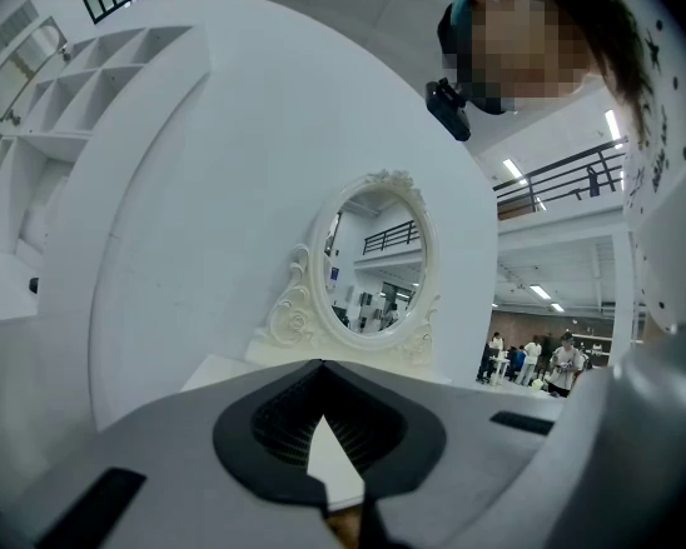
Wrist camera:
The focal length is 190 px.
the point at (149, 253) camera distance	17 inches
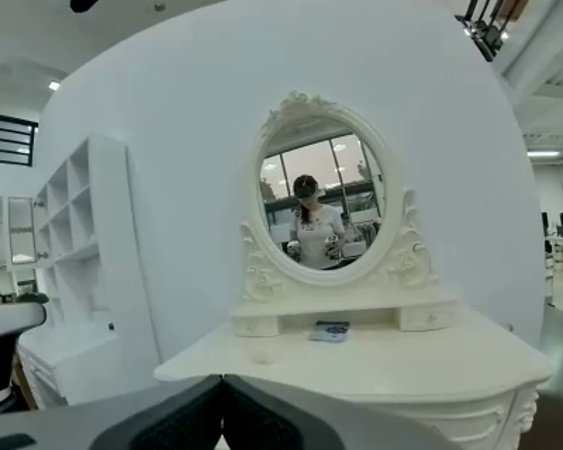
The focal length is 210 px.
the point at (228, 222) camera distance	35 inches
